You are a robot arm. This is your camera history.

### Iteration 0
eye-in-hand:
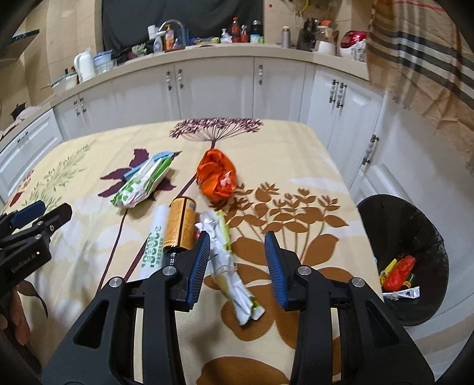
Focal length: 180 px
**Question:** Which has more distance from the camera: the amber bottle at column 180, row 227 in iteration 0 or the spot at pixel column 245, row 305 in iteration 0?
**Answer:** The amber bottle at column 180, row 227 in iteration 0.


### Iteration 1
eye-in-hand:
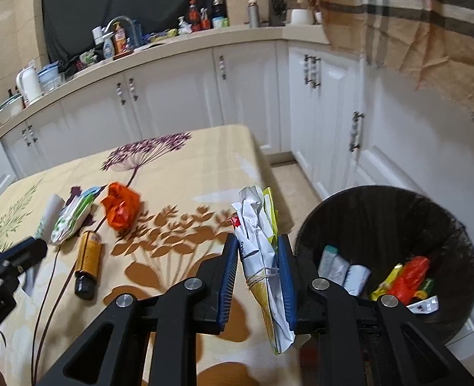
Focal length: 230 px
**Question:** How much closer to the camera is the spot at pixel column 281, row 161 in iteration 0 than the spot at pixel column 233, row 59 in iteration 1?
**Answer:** 684 mm.

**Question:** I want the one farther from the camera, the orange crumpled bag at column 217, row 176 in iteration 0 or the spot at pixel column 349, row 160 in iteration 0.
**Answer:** The spot at pixel column 349, row 160 in iteration 0.

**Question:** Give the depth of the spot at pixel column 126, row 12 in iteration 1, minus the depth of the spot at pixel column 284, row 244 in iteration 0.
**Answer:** 939 mm.

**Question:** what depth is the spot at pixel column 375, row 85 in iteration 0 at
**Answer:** About 332 mm.

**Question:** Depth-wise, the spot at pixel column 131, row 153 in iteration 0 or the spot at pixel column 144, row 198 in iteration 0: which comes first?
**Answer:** The spot at pixel column 144, row 198 in iteration 0.

